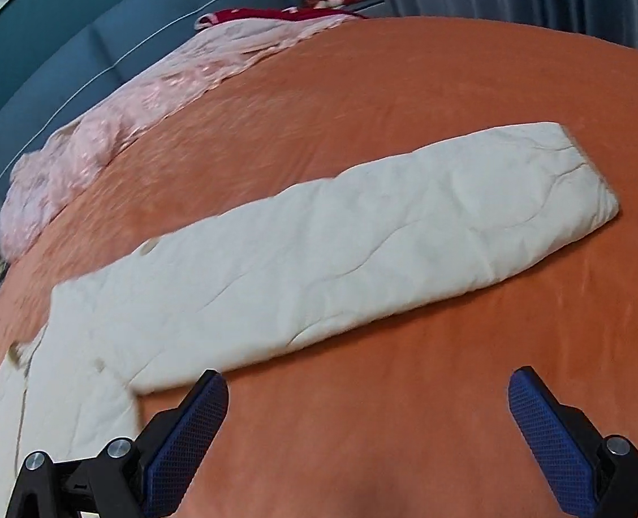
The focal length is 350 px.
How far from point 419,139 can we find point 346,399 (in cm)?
26.9

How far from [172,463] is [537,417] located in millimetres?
102

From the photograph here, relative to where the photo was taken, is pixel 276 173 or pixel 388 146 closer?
pixel 388 146

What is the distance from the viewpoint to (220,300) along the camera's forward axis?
257 millimetres

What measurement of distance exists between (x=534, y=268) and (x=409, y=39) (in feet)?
2.15

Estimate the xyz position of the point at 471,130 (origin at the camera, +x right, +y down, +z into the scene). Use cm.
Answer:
(15.0, -13.4, 31.7)

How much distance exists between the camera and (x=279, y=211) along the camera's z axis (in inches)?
12.11

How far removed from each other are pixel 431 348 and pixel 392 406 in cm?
3.8

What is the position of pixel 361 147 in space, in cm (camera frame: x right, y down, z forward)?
(4.5, -12.3, 37.3)

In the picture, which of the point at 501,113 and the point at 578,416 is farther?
the point at 501,113

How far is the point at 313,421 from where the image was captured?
0.19 metres

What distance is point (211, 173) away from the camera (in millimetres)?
502

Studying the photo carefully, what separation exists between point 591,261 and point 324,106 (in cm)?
44.7

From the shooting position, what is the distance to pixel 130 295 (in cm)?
31.0

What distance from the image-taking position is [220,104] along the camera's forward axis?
2.716ft

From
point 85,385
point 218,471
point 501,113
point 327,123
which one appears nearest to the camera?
point 218,471

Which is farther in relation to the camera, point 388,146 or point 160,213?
point 160,213

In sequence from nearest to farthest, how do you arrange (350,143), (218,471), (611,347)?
1. (611,347)
2. (218,471)
3. (350,143)

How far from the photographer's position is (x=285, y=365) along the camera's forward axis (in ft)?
0.73

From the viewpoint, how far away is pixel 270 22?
3.670 feet

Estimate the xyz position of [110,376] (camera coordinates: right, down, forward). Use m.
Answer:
(-0.181, 0.095, 0.249)

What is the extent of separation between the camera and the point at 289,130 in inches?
19.23

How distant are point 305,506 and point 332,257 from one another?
0.520 ft
